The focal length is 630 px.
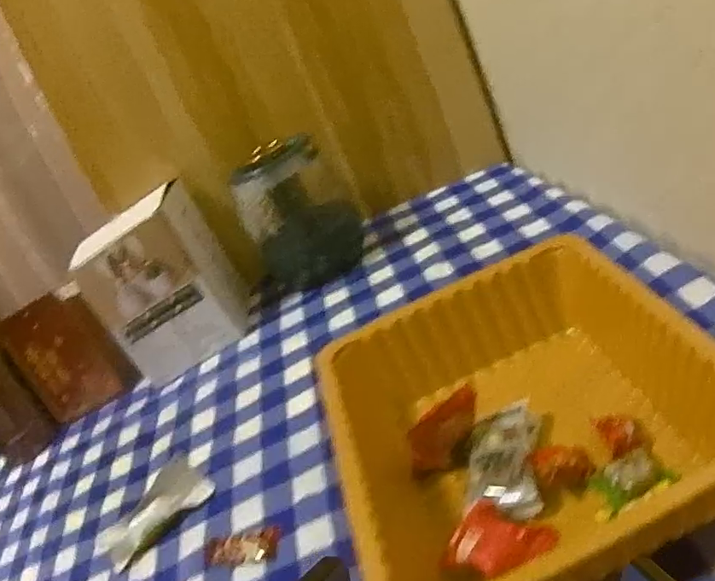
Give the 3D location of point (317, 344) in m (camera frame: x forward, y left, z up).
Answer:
(0.635, 0.040, -0.053)

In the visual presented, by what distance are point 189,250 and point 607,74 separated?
17.92 inches

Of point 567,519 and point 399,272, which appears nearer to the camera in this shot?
point 567,519

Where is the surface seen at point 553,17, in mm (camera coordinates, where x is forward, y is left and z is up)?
(528, -163, 256)

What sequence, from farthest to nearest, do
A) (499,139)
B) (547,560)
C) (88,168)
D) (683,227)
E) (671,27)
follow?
(499,139) > (88,168) > (683,227) > (671,27) > (547,560)

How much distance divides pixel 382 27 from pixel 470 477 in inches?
23.55

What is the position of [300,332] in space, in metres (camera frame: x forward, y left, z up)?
(0.675, 0.060, -0.043)

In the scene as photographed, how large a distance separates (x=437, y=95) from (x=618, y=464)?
597mm

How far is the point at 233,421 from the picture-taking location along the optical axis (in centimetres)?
58.6

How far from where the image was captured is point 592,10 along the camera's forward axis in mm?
455

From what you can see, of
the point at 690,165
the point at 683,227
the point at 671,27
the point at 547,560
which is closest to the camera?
the point at 547,560

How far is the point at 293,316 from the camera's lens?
0.714 m

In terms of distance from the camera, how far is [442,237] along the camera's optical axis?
2.344 ft

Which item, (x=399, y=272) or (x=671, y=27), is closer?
(x=671, y=27)

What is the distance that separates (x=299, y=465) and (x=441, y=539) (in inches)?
6.50

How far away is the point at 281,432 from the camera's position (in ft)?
1.750

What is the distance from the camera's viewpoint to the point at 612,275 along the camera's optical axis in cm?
39.3

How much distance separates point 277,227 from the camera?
0.719m

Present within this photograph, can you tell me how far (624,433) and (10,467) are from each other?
2.567ft

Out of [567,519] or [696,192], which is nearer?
[567,519]

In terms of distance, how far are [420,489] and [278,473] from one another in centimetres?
14.0

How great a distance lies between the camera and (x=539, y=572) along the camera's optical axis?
0.758 ft

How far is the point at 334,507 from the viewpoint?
16.64 inches
